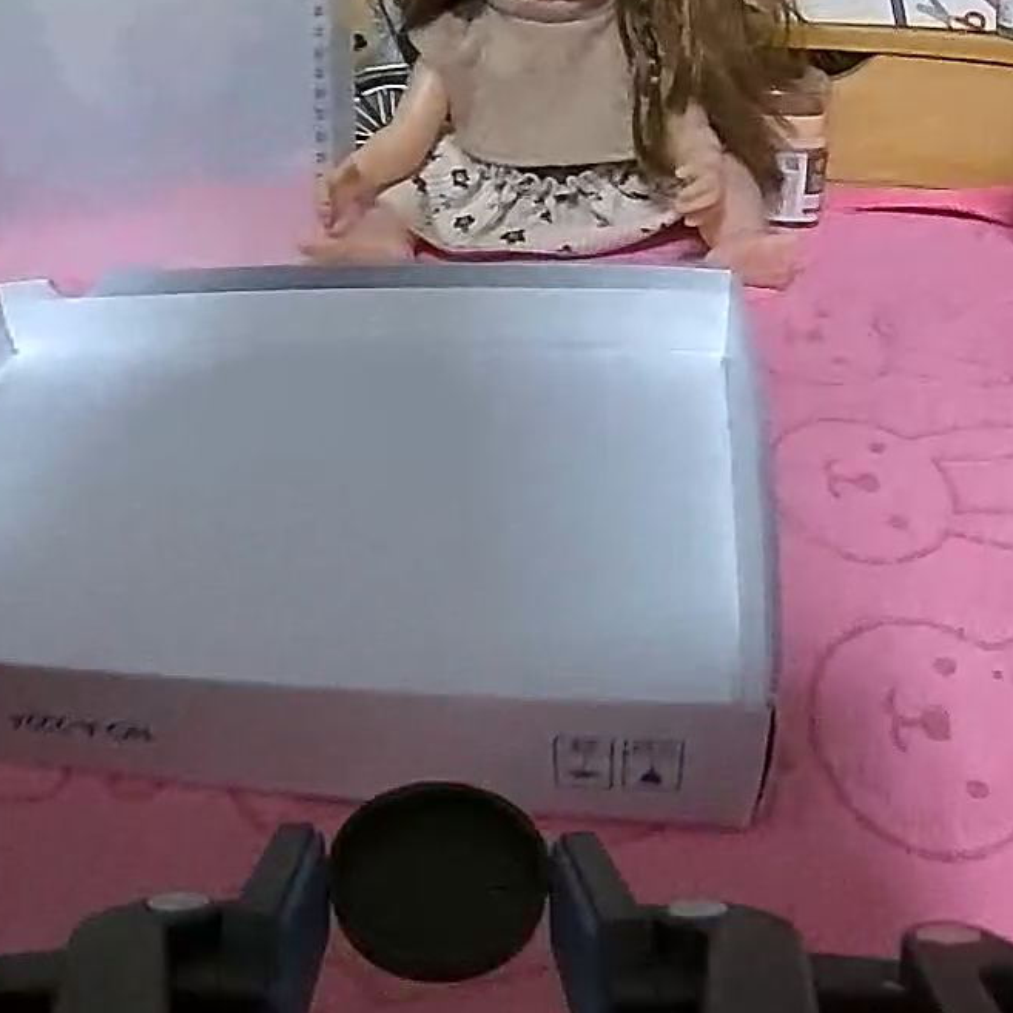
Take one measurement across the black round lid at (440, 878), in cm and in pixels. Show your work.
True span: about 2.9 cm
Edge pixels: (440, 782), (440, 982)
Span in pixels = 982 - 782 = 200 px
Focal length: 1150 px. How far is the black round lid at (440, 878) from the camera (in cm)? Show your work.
Depth = focal length * true span / span in pixels = 1150 * 2.9 / 200 = 16.7 cm
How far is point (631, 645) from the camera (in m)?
0.289
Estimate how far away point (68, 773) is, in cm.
26.8
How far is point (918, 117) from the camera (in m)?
0.513
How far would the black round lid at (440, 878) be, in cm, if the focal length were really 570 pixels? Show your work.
Depth = focal length * true span / span in pixels = 570 * 2.9 / 200 = 8.3 cm
